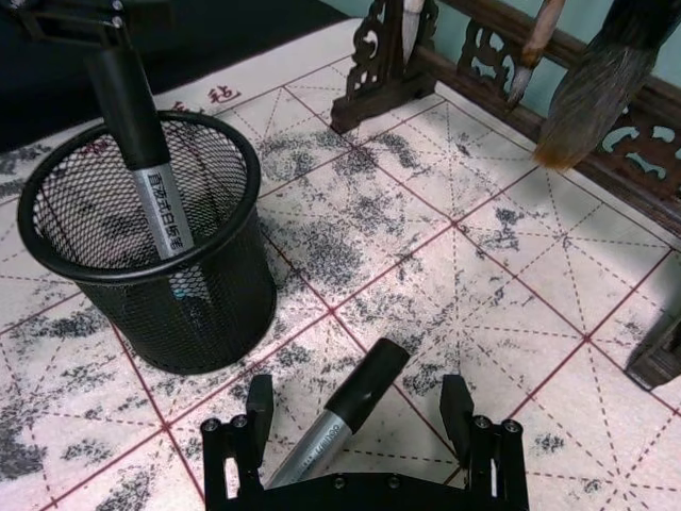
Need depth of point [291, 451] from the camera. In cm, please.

19.3 cm.

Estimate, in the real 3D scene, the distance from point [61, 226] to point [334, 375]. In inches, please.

5.5 in.

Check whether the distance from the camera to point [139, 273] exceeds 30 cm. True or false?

False.

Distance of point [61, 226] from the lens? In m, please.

0.171 m.

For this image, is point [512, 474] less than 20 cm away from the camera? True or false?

True.

